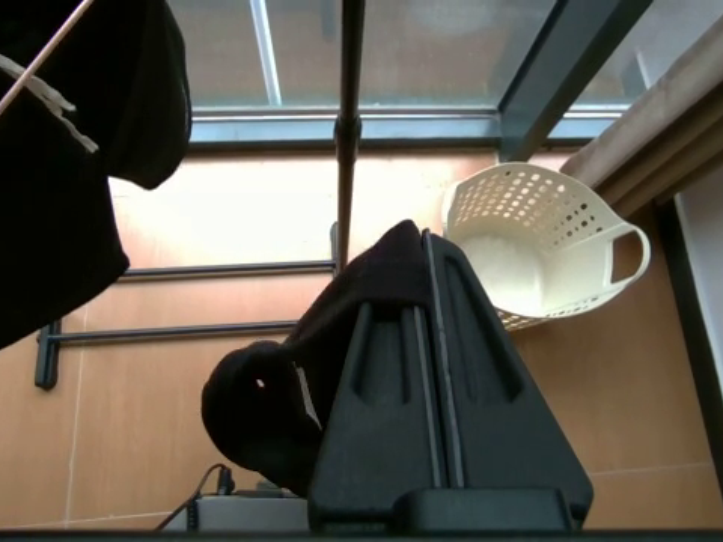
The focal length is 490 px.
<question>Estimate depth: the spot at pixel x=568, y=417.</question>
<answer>Looks like 1258 millimeters.</answer>
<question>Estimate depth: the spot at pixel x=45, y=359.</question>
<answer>Looks like 1195 millimeters.</answer>
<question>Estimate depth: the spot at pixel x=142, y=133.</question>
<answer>Looks like 601 millimeters.</answer>
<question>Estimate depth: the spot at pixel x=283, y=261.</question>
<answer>Looks like 1326 millimeters.</answer>
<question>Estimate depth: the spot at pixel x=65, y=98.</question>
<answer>Looks like 503 millimeters.</answer>
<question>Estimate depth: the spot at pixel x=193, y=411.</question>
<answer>Looks like 1206 millimeters.</answer>
